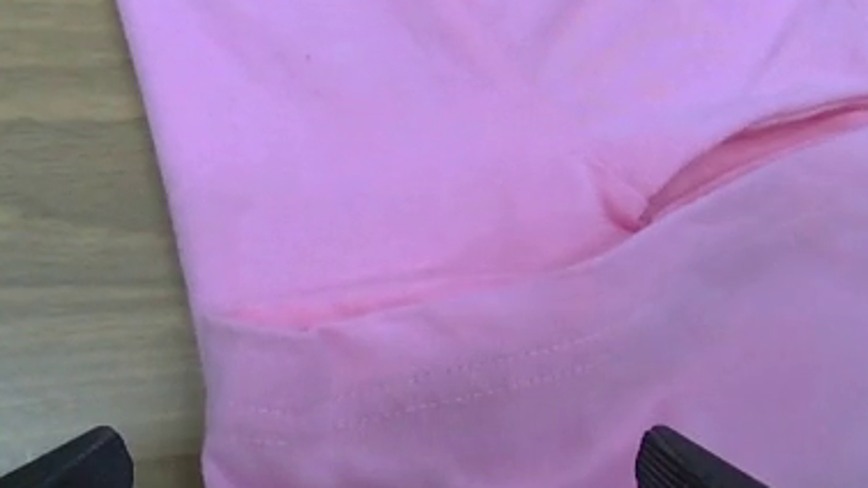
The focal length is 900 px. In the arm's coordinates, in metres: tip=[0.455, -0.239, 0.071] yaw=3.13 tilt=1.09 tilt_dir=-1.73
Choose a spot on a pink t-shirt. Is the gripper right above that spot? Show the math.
Pink t-shirt: pixel (590, 107)
Where the gripper would land: (329, 462)
Gap right in the image ≈ 0.066 m
Gap up in the image ≈ 0.090 m
Image right, in the arm's axes = (cos(yaw), sin(yaw)) = (cos(3.13), sin(3.13)) = (-1.000, 0.012)
Image up, in the arm's axes = (-sin(yaw), cos(yaw)) = (-0.012, -1.000)
Move = gap right * image right + gap up * image up = 0.066 * (-1.000, 0.012) + 0.090 * (-0.012, -1.000) = (-0.067, -0.089) m
Target = tip + move = (0.455, -0.239) + (-0.067, -0.089) = (0.388, -0.328) m
Length of the move = sqrt((-0.067)^2 + (-0.089)^2) = 0.111 m
Lined up (within 0.02 m)? 0.111 >= 0.02, so no
